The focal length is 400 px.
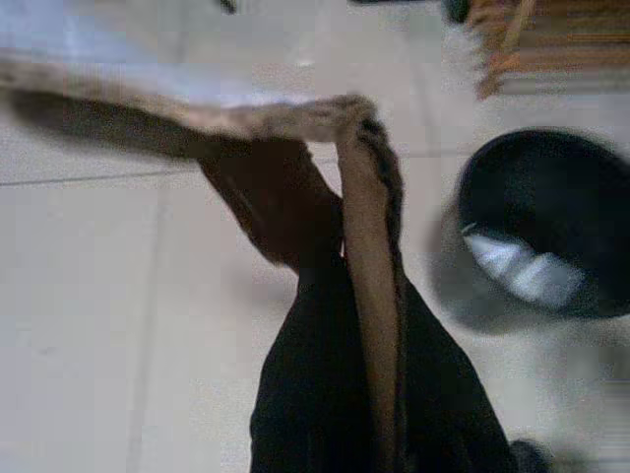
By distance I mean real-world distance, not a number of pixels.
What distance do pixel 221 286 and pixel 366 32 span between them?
669 millimetres

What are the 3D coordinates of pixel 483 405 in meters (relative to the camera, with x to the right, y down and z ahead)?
(0.027, 0.027, 0.063)

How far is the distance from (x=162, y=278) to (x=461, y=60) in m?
0.779

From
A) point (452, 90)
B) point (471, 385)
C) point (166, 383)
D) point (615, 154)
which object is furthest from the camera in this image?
point (452, 90)

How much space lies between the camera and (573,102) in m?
0.847

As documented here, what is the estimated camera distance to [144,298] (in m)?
0.697

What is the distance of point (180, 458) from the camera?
0.601 meters

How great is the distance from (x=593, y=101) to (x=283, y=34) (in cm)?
69.9

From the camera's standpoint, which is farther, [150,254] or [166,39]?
[166,39]

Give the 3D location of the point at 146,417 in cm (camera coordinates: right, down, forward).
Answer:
(-27.0, 28.7, 62.5)

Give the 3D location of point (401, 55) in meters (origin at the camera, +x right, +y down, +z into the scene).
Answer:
(0.189, -0.406, 0.893)

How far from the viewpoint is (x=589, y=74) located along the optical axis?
87.1 cm

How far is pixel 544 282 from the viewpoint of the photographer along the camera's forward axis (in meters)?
0.633

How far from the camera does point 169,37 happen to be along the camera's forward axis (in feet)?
3.042

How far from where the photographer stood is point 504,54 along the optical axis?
770mm

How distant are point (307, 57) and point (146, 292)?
606mm

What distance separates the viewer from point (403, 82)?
2.837 ft

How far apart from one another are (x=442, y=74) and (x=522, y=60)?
0.519ft

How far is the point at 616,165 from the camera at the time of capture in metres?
0.518

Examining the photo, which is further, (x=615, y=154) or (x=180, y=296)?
(x=180, y=296)

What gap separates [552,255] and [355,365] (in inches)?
27.54

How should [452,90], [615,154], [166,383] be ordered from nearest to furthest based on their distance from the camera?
[615,154]
[166,383]
[452,90]
